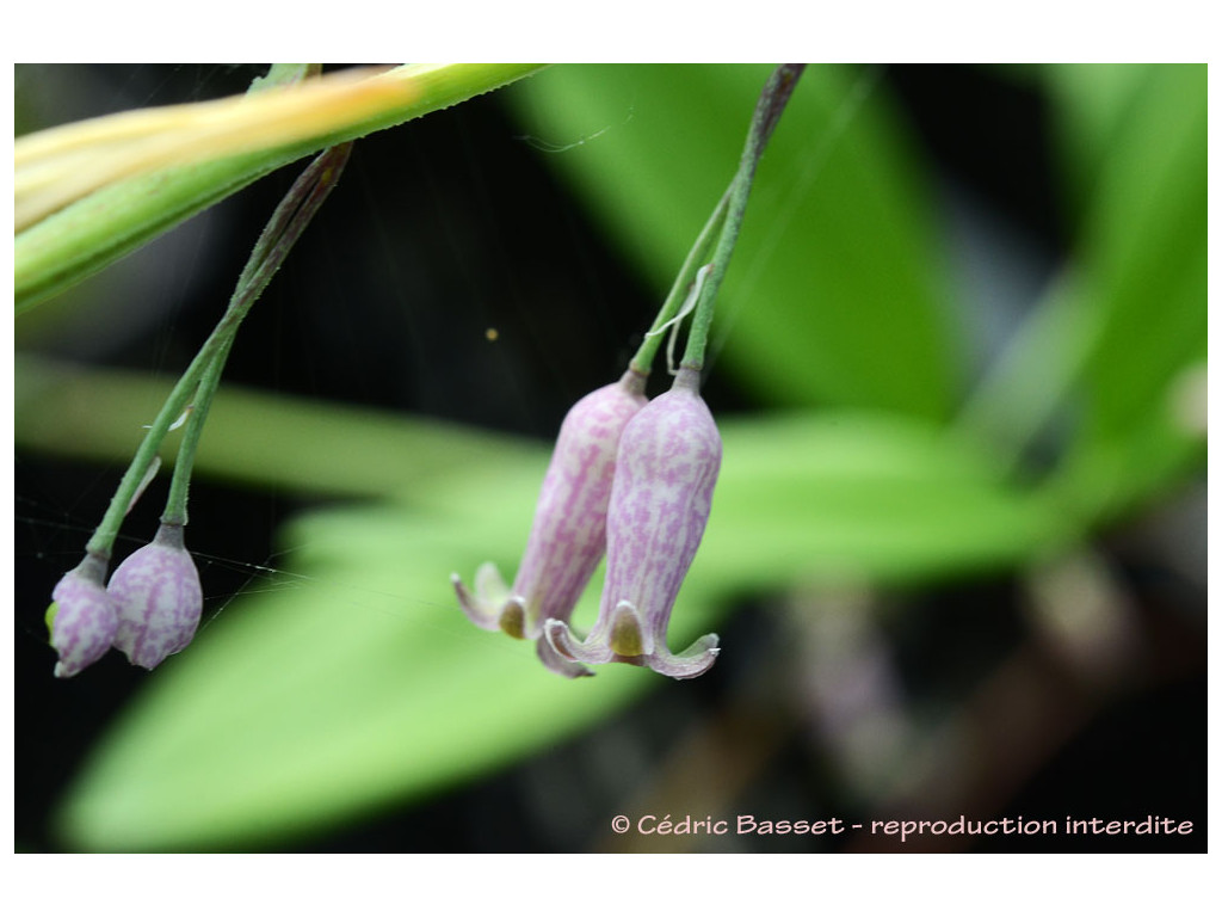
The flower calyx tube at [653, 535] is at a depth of 108 mm.
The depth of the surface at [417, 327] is 217 mm.
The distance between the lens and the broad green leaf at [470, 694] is 182 mm.
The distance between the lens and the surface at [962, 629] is 203 mm.
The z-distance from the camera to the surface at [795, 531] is 172 mm.
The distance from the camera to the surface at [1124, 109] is 204 mm.
